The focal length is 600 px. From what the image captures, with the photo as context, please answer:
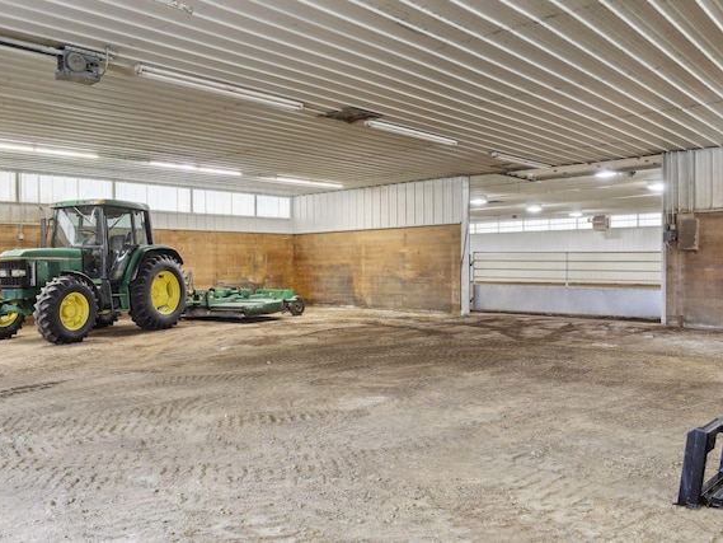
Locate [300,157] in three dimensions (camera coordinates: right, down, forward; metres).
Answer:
(-1.37, -2.57, 13.48)

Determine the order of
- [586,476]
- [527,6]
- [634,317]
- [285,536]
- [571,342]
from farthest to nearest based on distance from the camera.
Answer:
[634,317], [571,342], [527,6], [586,476], [285,536]

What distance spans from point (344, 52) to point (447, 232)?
9829 millimetres

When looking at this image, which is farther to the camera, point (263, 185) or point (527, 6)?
point (263, 185)

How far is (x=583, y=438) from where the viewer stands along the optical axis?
4.74 m

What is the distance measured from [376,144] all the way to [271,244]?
8342 mm

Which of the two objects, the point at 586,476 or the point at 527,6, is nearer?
the point at 586,476

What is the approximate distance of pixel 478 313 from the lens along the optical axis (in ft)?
53.7

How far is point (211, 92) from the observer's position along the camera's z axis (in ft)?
27.1

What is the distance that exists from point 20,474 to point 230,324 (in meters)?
9.75

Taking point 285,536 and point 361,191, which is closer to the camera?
point 285,536

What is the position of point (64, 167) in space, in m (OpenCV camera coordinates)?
(-7.07, -2.48, 14.21)

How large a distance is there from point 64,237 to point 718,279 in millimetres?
13159

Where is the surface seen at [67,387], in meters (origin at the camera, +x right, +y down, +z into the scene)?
(-3.34, 1.31, 6.80)

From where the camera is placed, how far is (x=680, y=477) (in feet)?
12.4

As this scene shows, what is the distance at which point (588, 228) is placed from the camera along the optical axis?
95.2ft

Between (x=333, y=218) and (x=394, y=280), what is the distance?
10.4 feet

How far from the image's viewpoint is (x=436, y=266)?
656 inches

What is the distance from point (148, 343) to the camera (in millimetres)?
10418

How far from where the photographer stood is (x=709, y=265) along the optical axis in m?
12.4

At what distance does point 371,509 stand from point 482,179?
554 inches

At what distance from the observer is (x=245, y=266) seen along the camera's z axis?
18824 millimetres

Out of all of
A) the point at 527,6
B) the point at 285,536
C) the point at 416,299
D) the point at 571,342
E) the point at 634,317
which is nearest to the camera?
the point at 285,536
